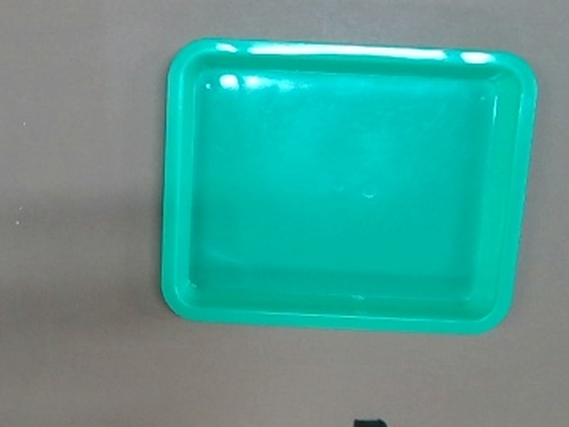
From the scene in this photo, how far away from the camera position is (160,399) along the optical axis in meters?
0.619

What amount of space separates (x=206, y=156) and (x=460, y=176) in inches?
9.54

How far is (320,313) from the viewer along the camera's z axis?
1.944ft

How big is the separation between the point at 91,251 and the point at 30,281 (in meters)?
0.070

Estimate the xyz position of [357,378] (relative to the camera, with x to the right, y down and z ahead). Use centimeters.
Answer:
(7.2, 16.6, 63.1)

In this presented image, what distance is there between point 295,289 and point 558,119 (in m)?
0.295

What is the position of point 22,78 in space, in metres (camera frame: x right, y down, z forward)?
(-0.248, -0.128, 0.557)

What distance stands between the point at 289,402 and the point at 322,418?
0.038 metres

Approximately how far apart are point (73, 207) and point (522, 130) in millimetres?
424

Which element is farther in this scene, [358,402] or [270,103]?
[358,402]

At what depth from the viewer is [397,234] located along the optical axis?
0.611m

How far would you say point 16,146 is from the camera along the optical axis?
22.31 inches

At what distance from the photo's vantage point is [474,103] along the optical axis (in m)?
0.596

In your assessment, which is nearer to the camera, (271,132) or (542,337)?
(271,132)

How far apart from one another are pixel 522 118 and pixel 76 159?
1.357 feet

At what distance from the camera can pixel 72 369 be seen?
607 mm

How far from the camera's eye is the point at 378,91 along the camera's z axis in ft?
1.927

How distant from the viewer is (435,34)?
58.3cm

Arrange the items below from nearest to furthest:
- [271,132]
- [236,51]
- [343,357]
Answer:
1. [236,51]
2. [271,132]
3. [343,357]

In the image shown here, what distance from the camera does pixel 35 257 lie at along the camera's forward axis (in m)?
0.585

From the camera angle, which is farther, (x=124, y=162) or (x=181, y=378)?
(x=181, y=378)

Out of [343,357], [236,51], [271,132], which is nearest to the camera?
[236,51]

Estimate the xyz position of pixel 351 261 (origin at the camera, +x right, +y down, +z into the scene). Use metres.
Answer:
(0.063, 0.046, 0.611)
